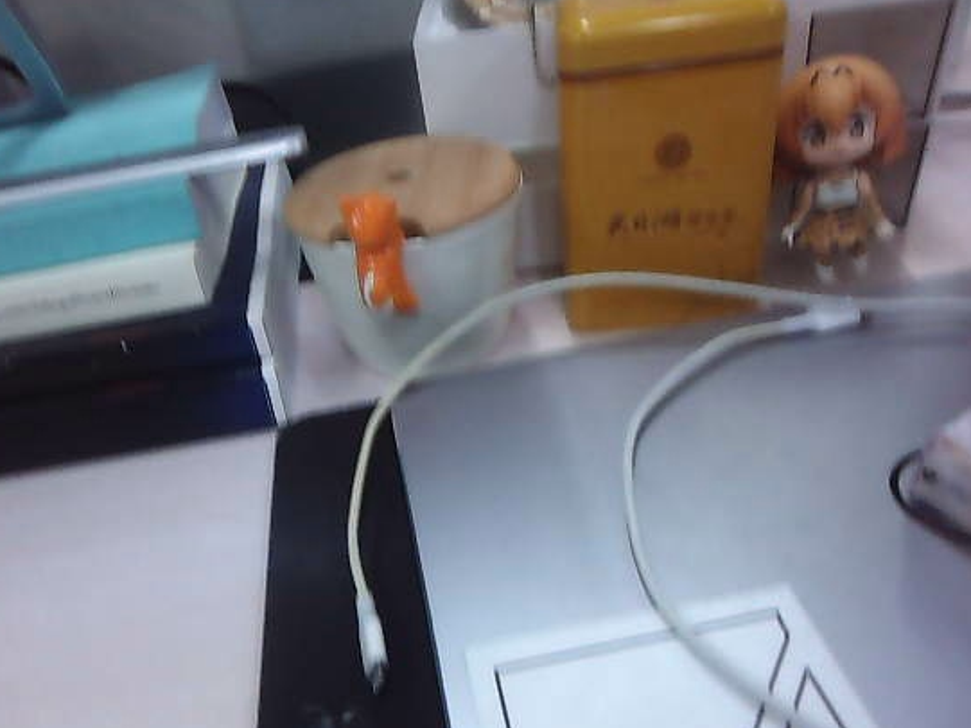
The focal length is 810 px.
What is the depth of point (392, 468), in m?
0.307
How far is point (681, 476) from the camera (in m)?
0.278
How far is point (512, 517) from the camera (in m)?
0.268
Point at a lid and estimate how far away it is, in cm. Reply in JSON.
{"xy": [446, 183], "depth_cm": 35.6}
